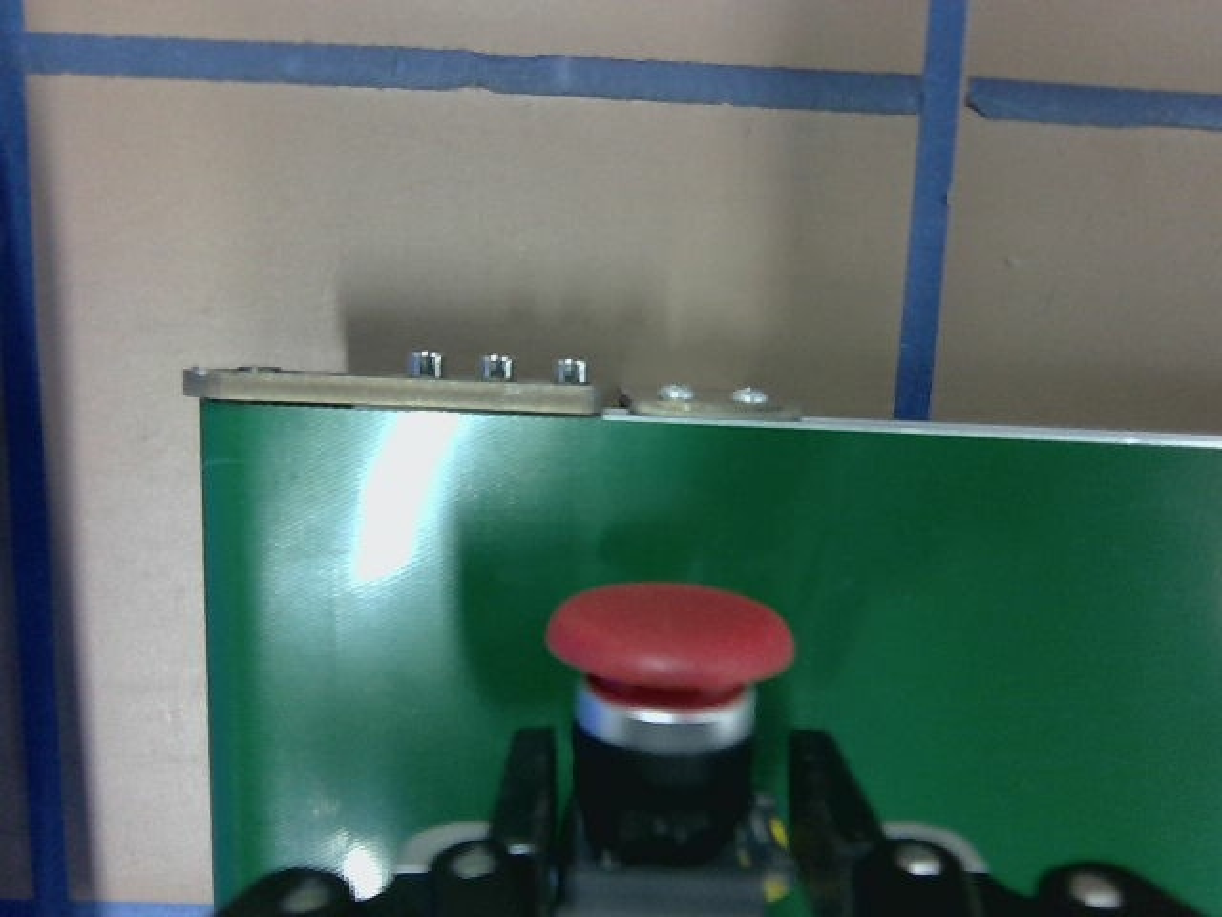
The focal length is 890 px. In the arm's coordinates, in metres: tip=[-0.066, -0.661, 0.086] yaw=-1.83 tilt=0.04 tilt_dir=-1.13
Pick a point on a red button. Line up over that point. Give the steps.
Red button: pixel (669, 660)
Spot straight below the gripper: (684, 779)
Gap right in the picture ≈ -0.004 m
Gap up in the picture ≈ 0.028 m
Picture right, in the arm's axes = (cos(yaw), sin(yaw)) = (cos(-1.83), sin(-1.83)) = (-0.256, -0.967)
Picture up, in the arm's axes = (-sin(yaw), cos(yaw)) = (0.967, -0.256)
Move = gap right × picture right + gap up × picture up = -0.004 × (-0.256, -0.967) + 0.028 × (0.967, -0.256) = (0.028, -0.003) m
New position = tip + move = (-0.066, -0.661) + (0.028, -0.003) = (-0.038, -0.664) m
Length of the move = √(0.028² + (-0.003)²) = 0.028 m
Lined up to begin with (within 0.02 m)? 0.028 ≥ 0.02, so no
